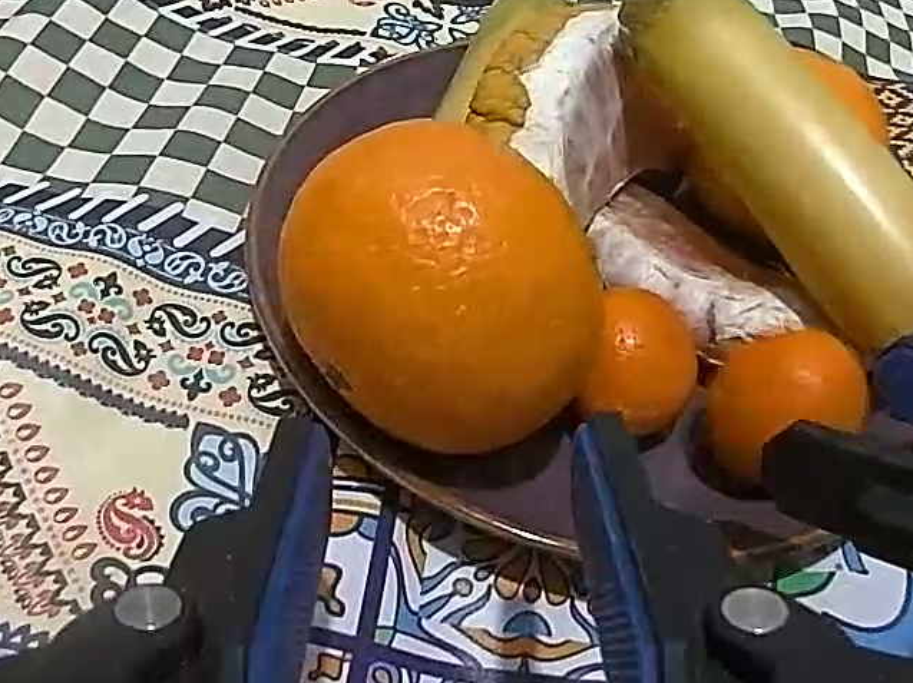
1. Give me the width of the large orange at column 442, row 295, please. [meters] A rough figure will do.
0.05 m
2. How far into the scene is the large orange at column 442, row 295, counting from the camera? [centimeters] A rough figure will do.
Somewhere near 15 cm.
